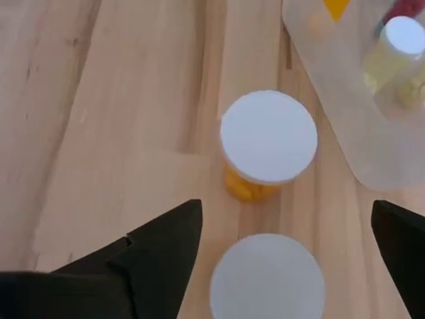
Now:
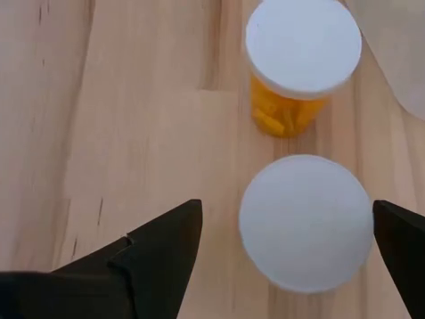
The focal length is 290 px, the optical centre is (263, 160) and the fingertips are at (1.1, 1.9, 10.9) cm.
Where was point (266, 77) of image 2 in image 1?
[237, 166]
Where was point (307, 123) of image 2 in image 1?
[272, 193]
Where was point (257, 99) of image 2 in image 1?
[227, 172]
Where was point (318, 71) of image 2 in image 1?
[281, 164]
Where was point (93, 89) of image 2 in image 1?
[73, 145]
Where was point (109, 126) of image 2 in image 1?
[86, 180]
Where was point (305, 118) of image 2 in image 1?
[269, 189]
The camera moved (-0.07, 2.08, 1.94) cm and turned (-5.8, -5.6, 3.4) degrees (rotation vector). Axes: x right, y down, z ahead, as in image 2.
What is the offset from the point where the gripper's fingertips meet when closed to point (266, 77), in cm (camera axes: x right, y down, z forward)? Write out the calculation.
In image 1: (237, 166)
Lens distortion: small
Corrected for the turn = (237, 166) rotated by (5.8, 5.6, -3.4) degrees = (265, 137)
Shift in y = 137 - 77 = 60 px
Pixels from centre = 137 - 160 = -23 px
Depth = (focal length × move down - pixels from centre × move ahead) / shift = (290 × 2.08 - (-23) × 1.94) / 60 = (603.2 - (-44.62)) / 60 = 647.82 / 60 = 10.8 cm
Right of the camera = (x - centre x) × depth / focal length = (266 - 263) × 10.8 / 290 = 0.1 cm
Down from the camera = (y - centre y) × depth / focal length = (77 - 160) × 10.8 / 290 = -3.1 cm
From the fingertips = (right, down, depth) - fingertips = (0.1, -3.1, 10.8) - (1.1, 1.9, 10.9) = (-1.0, -5.0, -0.1) cm
Between the fingers? no
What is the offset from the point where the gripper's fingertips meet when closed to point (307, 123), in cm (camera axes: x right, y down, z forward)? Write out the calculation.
In image 1: (272, 193)
Lens distortion: small
Corrected for the turn = (272, 193) rotated by (5.8, 5.6, -3.4) degrees = (301, 162)
Shift in y = 162 - 123 = 39 px
Pixels from centre = 162 - 160 = 2 px
Depth = (focal length × move down - pixels from centre × move ahead) / shift = (290 × 2.08 - 2 × 1.94) / 39 = (603.2 - 3.88) / 39 = 599.32 / 39 = 15.4 cm
Right of the camera = (x - centre x) × depth / focal length = (307 - 263) × 15.4 / 290 = 2.3 cm
Down from the camera = (y - centre y) × depth / focal length = (123 - 160) × 15.4 / 290 = -2.0 cm
From the fingertips = (right, down, depth) - fingertips = (2.3, -2.0, 15.4) - (1.1, 1.9, 10.9) = (1.2, -3.9, 4.5) cm
Between the fingers? no
